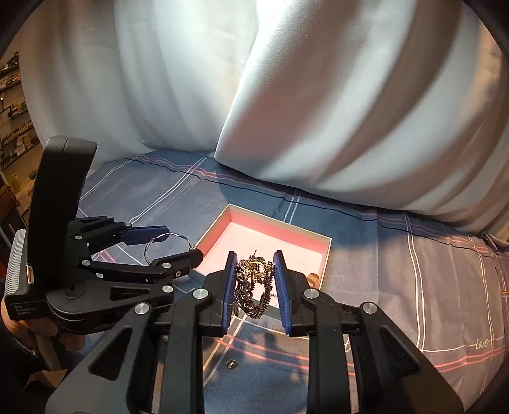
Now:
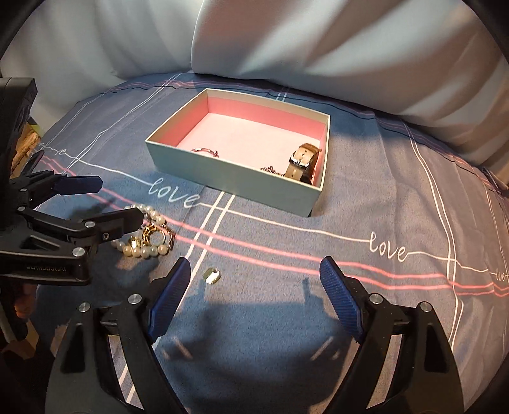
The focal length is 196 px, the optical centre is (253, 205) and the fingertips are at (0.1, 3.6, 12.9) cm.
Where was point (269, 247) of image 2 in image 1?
[271, 348]
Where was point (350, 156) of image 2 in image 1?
[345, 268]
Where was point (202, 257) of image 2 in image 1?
[225, 352]
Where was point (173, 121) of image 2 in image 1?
[205, 239]
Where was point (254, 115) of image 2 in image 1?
[270, 231]
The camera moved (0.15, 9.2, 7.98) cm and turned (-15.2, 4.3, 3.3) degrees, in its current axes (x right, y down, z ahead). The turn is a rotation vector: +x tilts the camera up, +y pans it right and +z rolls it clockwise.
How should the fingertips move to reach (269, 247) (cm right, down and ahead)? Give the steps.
In image 1: (271, 348)
Lens distortion: too large to triangulate
Depth by eye: about 18.0 cm
Right of the camera = (x - centre x) * depth / focal length = (269 - 253) * 18.0 / 196 = 1.5 cm
Down from the camera = (y - centre y) * depth / focal length = (247 - 205) * 18.0 / 196 = 3.9 cm
From the fingertips = (right, down, depth) - fingertips = (1.5, 3.9, 18.0) - (0.1, 3.6, 12.9) = (1.4, 0.3, 5.1) cm
Between the fingers? no
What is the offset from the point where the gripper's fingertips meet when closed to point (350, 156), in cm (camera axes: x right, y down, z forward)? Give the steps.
In image 1: (345, 268)
Lens distortion: too large to triangulate
Depth by eye: about 25.7 cm
Right of the camera: about 14.2 cm
Down from the camera: about -7.2 cm
From the fingertips = (right, down, depth) - fingertips = (14.2, -7.2, 25.7) - (0.1, 3.6, 12.9) = (14.1, -10.8, 12.8) cm
Between the fingers? no
